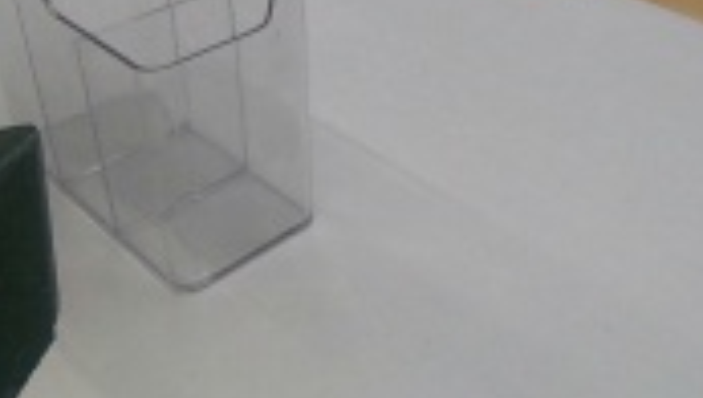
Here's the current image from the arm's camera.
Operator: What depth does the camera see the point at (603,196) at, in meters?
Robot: 0.338 m
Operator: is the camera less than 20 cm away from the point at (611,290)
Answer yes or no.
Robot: no
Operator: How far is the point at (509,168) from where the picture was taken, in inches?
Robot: 13.9 in
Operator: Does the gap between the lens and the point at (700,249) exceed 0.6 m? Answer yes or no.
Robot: no
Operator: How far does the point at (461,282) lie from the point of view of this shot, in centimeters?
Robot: 30.2 cm
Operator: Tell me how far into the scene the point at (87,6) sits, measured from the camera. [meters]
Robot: 0.314 m
